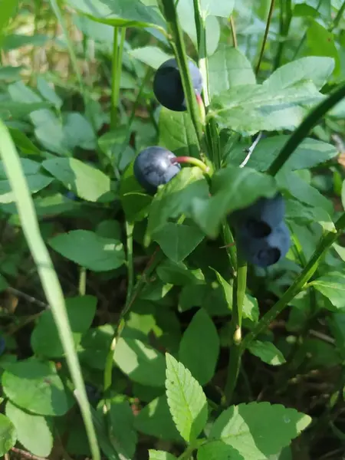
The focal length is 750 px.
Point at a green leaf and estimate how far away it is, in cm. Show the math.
Location: (262, 107)
Opposite edges: (208, 113), (323, 96)
Size in the image = √((323 − 208)² + (113 − 96)²) = 116 px
Physical size ≈ 1.7 cm
Depth = focal length × physical size ÷ size in the image = 750 × 1.7 ÷ 116 = 11.0 cm
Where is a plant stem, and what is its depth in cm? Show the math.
Location: (235, 327)
Opposite edges: (229, 404), (241, 258)
Size in the image = √((241 − 229)² + (404 − 258)²) = 146 px
Physical size ≈ 2.6 cm
Depth = focal length × physical size ÷ size in the image = 750 × 2.6 ÷ 146 = 13.4 cm
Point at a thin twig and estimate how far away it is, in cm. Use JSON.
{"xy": [251, 149], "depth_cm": 12.8}
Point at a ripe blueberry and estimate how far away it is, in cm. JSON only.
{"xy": [174, 85], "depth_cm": 12.2}
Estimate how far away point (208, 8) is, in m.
0.125
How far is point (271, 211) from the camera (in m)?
0.105
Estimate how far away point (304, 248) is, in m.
0.150
